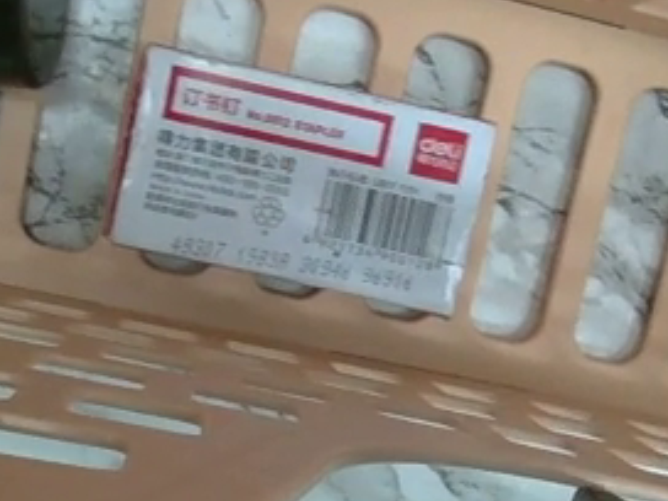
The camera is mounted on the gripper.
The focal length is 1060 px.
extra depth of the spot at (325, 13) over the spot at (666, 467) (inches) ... 1.8
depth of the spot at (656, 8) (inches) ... 8.2
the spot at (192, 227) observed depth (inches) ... 8.5
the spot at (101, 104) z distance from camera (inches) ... 8.7
